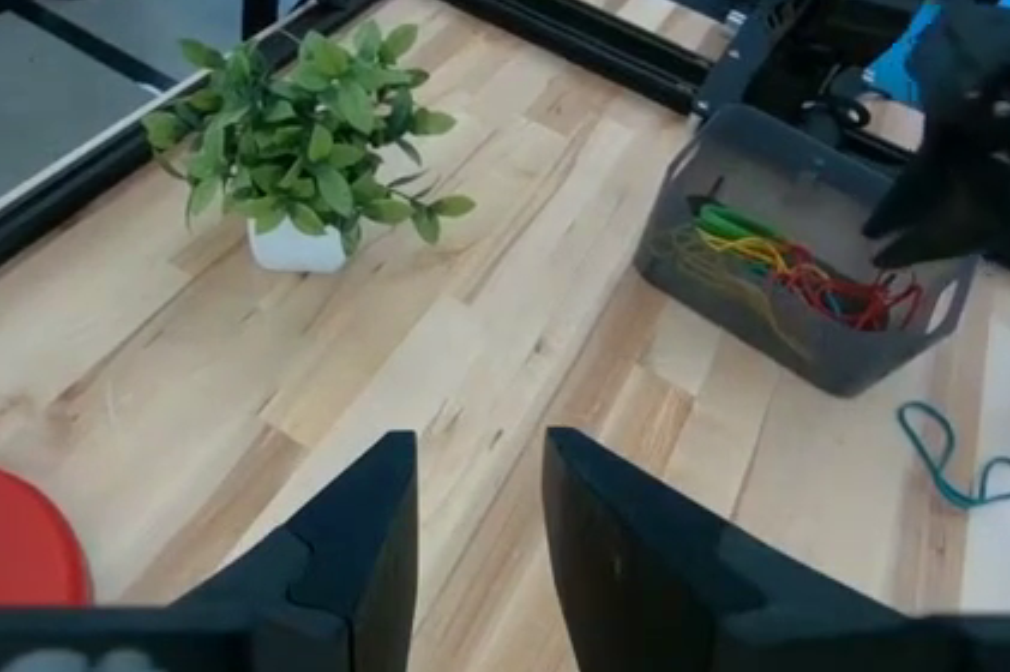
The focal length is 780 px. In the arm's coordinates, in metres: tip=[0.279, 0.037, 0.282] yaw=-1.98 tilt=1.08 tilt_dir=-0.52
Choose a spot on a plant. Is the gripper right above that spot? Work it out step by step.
Plant: pixel (298, 130)
Going straight down, the gripper lands: below the image
Error right in the image ≈ -0.042 m
Error up in the image ≈ 0.285 m
Image right, in the arm's axes = (cos(yaw), sin(yaw)) = (cos(-1.98), sin(-1.98)) = (-0.398, -0.917)
Image up, in the arm's axes = (-sin(yaw), cos(yaw)) = (0.917, -0.398)
Move = error right * image right + error up * image up = -0.042 * (-0.398, -0.917) + 0.285 * (0.917, -0.398) = (0.278, -0.075) m
New position = tip + move = (0.279, 0.037) + (0.278, -0.075) = (0.557, -0.038) m
Length of the move = sqrt(0.278^2 + (-0.075)^2) = 0.288 m
Lined up (within 0.02 m)? 0.288 >= 0.02, so no
